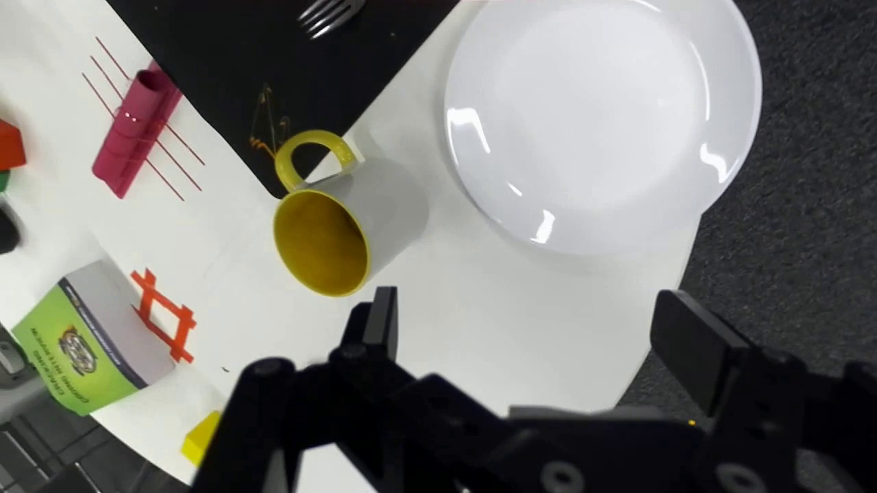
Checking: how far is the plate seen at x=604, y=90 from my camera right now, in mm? 306
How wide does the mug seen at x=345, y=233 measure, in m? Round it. 0.11
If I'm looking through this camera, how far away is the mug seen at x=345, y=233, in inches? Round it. 16
